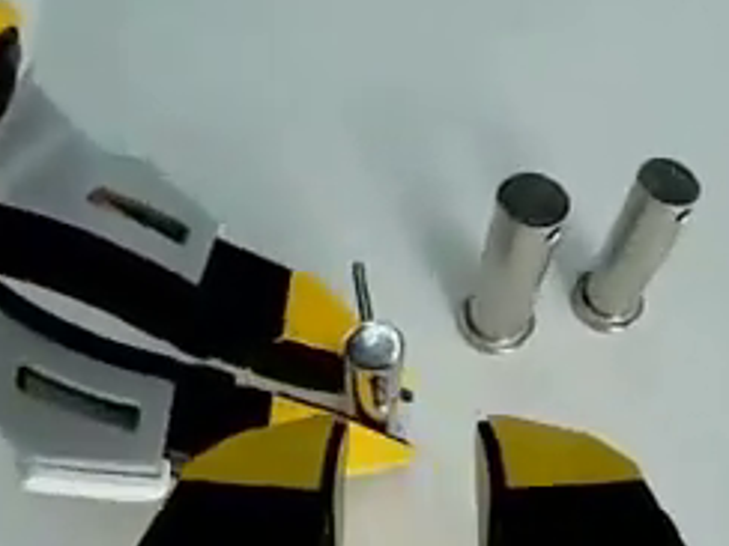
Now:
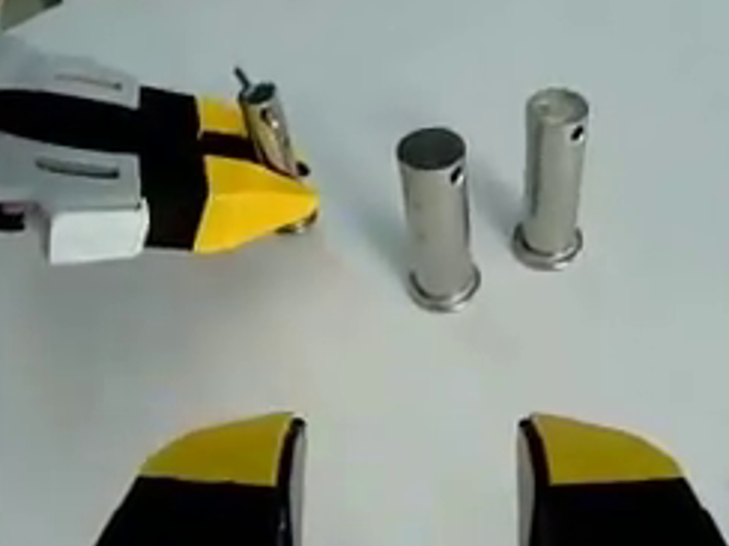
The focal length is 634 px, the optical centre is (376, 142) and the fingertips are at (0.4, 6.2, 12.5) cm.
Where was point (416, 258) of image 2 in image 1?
[477, 290]
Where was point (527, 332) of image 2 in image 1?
[572, 388]
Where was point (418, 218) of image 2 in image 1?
[500, 267]
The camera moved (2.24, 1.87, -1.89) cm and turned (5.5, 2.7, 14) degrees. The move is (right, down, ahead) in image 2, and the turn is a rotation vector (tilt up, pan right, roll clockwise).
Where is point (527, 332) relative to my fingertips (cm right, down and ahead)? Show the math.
In image 1: (572, 388)
Lens distortion: too large to triangulate
Depth by eye ≈ 20.1 cm
Right of the camera ≈ 5.0 cm
Down from the camera ≈ 6.4 cm
From the fingertips = (right, down, depth) - fingertips = (5.0, 6.4, 20.1) - (0.4, 6.2, 12.5) = (4.6, 0.2, 7.6) cm
Would the fingertips close on that exact spot? no
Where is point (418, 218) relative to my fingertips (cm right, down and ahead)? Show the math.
In image 1: (500, 267)
Lens distortion: small
Without the rotation = (500, 267) rotated by (-5.5, -2.7, -14) degrees = (506, 299)
Disparity in x = 506 - 418 = 88 px
Pixels from centre = 506 - 376 = 130 px
Depth = (focal length × move right - pixels from centre × move ahead) / disparity = (634 × 2.24 - 130 × (-1.89)) / 88 = (1420.16 - (-245.7)) / 88 = 1665.86 / 88 = 18.9 cm
Right of the camera = (x - centre x) × depth / focal length = (418 - 376) × 18.9 / 634 = 1.3 cm
Down from the camera = (y - centre y) × depth / focal length = (218 - 142) × 18.9 / 634 = 2.3 cm
From the fingertips = (right, down, depth) - fingertips = (1.3, 2.3, 18.9) - (0.4, 6.2, 12.5) = (0.9, -3.9, 6.4) cm
Would the fingertips close on that exact spot? no
